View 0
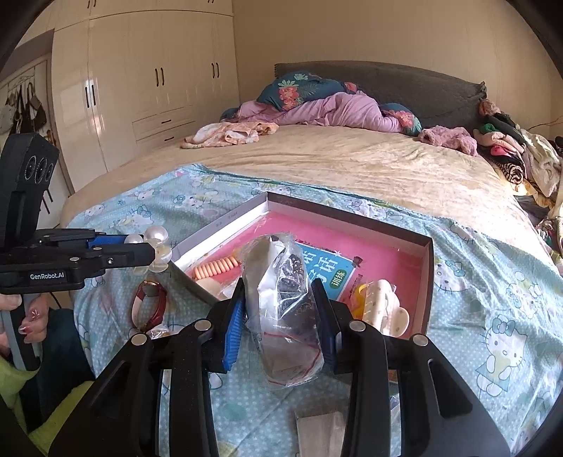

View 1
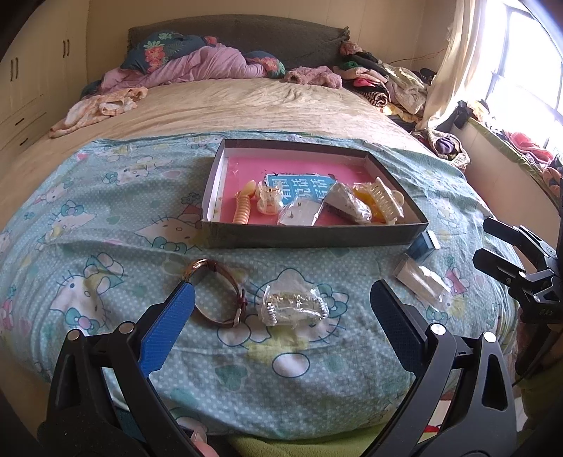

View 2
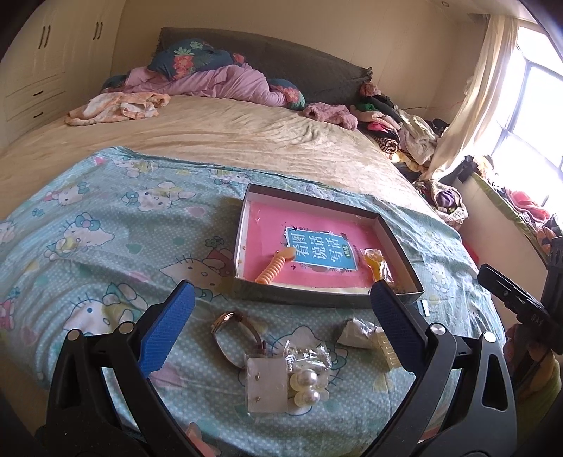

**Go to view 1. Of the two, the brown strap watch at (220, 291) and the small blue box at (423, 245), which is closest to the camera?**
brown strap watch

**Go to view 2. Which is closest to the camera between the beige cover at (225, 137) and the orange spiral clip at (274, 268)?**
orange spiral clip

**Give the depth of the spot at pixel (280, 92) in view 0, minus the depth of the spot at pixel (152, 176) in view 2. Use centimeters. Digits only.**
82.6

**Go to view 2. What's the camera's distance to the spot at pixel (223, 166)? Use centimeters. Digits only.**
48.7

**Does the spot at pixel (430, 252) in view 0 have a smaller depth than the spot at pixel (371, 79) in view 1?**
yes

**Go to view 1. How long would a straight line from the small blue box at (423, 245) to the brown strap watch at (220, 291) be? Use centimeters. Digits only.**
26.3

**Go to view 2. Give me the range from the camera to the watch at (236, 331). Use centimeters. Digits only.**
22.5

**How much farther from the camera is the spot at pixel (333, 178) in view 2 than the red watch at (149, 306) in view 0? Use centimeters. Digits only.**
40.2

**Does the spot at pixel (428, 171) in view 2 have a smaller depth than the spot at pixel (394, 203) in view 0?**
no

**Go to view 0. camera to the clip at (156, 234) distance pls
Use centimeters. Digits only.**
16.4

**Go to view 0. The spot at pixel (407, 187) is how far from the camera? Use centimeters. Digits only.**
49.0

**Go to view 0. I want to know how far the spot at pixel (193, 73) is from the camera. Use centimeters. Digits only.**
186.4

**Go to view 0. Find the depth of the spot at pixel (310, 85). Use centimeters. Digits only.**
123.6

